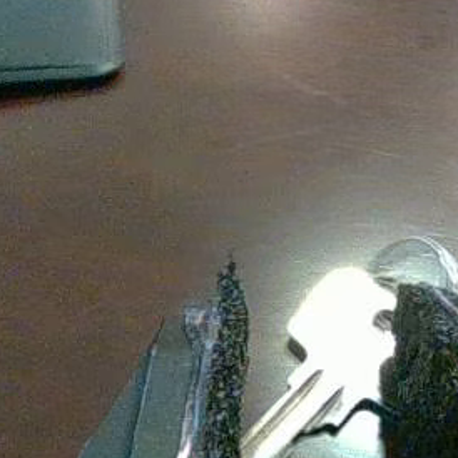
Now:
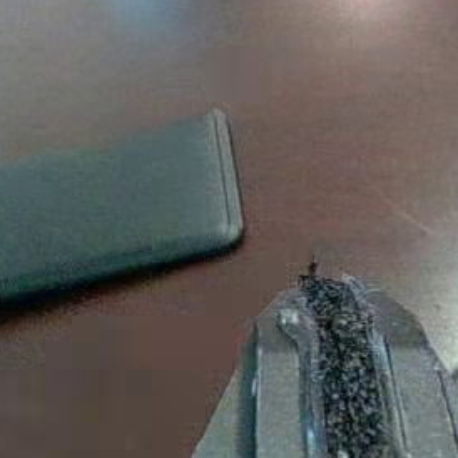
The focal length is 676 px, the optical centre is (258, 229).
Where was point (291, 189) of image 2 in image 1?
[174, 43]
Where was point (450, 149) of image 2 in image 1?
[336, 31]
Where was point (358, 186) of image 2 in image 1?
[242, 48]
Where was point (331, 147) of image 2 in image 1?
[220, 14]
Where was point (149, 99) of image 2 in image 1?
out of view
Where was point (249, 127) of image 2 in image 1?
out of view
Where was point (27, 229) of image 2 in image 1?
out of view
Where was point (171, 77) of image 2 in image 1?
out of view
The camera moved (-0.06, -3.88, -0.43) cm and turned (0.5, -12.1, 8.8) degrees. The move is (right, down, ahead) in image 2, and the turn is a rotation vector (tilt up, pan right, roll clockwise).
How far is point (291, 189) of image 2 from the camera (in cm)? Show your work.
Same point in image 1: (174, 43)
Lens distortion: small
With the camera's turn undone = (174, 43) rotated by (-0.5, 12.1, -8.8) degrees = (290, 55)
Parallax in y = 55 - 189 = -134 px
Pixels from centre = 55 - 229 = -174 px
Depth = (focal length · move down - pixels from centre · move ahead) / parallax = (676 · (-3.88) - (-174) · (-0.43)) / (-134) = (-2622.88 - 74.82) / (-134) = -2697.7 / (-134) = 20.1 cm
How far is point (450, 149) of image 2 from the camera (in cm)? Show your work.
Same point in image 1: (336, 31)
Lens distortion: small
With the camera's turn undone = (336, 31) rotated by (-0.5, 12.1, -8.8) degrees = (453, 8)
Parallax in y = 8 - 149 = -141 px
Pixels from centre = 8 - 229 = -221 px
Depth = (focal length · move down - pixels from centre · move ahead) / parallax = (676 · (-3.88) - (-221) · (-0.43)) / (-141) = (-2622.88 - 95.03) / (-141) = -2717.91 / (-141) = 19.3 cm
